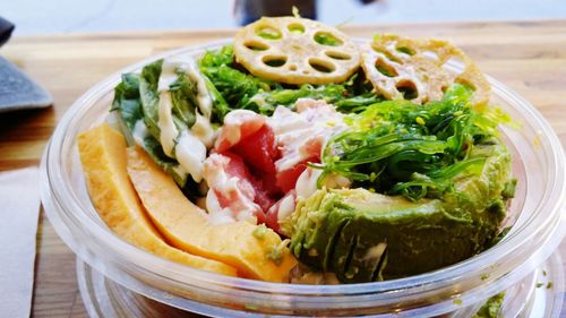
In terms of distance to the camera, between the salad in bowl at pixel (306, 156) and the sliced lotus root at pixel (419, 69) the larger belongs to the sliced lotus root.
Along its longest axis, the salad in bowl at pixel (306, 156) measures 14.7 centimetres.
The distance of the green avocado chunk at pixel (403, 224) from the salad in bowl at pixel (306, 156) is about 5.3 centimetres.
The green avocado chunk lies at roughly 29.4 centimetres from the camera.
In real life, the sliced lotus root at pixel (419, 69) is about 5.1 centimetres long.
